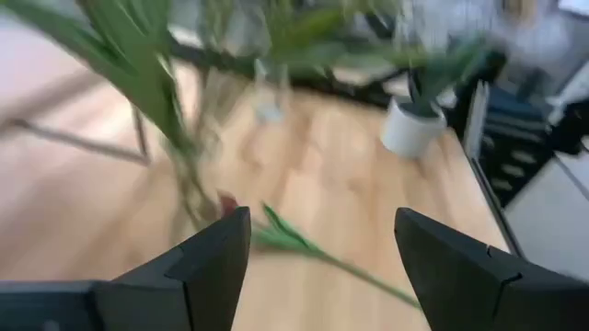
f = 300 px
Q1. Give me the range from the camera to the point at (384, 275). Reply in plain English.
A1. From the viewpoint of this photo, the point at (384, 275) is 13.8 in away.

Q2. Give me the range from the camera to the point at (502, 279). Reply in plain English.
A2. From the viewpoint of this photo, the point at (502, 279) is 2.3 in away.

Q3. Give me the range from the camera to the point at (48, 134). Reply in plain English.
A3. From the viewpoint of this photo, the point at (48, 134) is 17.3 in away.

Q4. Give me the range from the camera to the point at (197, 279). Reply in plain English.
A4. From the viewpoint of this photo, the point at (197, 279) is 2.5 in away.

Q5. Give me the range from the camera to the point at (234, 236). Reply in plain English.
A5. From the viewpoint of this photo, the point at (234, 236) is 3.4 in away.

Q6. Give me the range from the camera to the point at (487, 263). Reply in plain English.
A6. From the viewpoint of this photo, the point at (487, 263) is 2.6 in away.

